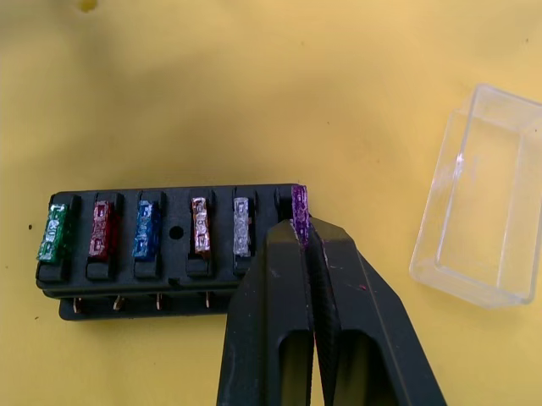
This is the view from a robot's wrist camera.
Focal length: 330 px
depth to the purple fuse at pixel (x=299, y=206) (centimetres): 11
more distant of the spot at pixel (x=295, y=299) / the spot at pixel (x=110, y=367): spot at pixel (x=110, y=367)
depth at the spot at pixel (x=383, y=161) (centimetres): 16
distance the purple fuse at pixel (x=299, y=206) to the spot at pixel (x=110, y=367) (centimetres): 9
